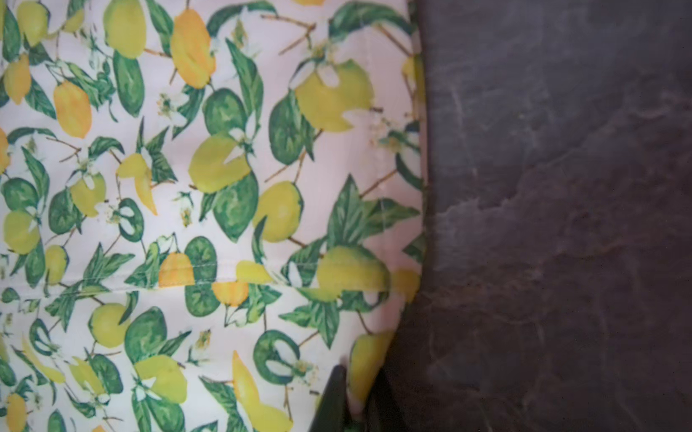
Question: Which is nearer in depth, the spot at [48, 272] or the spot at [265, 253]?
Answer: spot at [265, 253]

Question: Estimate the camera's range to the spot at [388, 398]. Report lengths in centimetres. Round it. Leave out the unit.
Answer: 8

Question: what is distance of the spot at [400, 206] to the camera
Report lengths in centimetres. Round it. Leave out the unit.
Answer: 9

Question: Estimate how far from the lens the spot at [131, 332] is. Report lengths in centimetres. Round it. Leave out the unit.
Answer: 13

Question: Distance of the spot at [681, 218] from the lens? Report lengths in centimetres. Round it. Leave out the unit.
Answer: 7

